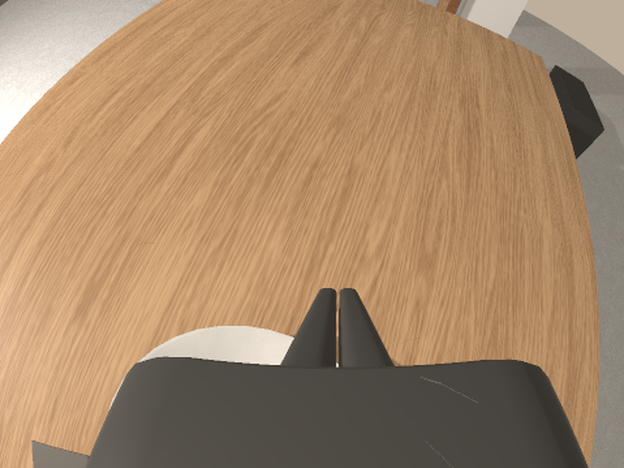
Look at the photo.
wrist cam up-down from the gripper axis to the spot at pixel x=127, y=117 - up: 3.5 cm
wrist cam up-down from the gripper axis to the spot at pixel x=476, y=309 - down: 11.8 cm
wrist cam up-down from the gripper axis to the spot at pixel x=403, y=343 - down: 12.1 cm
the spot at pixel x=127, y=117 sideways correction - left: 23.5 cm
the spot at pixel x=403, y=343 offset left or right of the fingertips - right: 4.8 cm
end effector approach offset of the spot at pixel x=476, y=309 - 11.3 cm
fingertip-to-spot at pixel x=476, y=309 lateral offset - right: 11.7 cm
